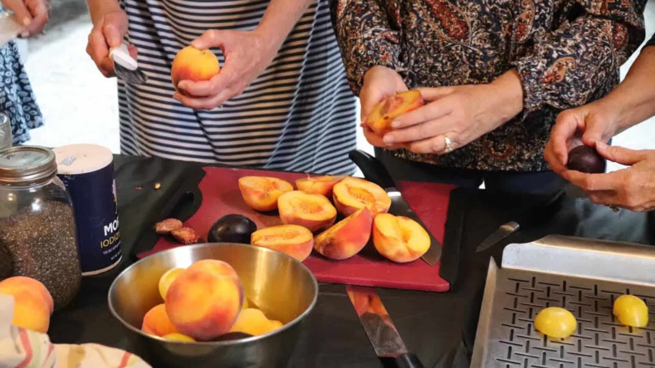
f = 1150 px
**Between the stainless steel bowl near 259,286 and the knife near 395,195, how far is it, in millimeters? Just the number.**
346

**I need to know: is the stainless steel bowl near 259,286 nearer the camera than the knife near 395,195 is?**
yes

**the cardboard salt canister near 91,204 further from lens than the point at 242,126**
no

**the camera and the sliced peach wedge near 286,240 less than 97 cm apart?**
no

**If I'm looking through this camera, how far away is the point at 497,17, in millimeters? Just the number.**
1645

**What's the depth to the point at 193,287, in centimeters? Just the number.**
112.4

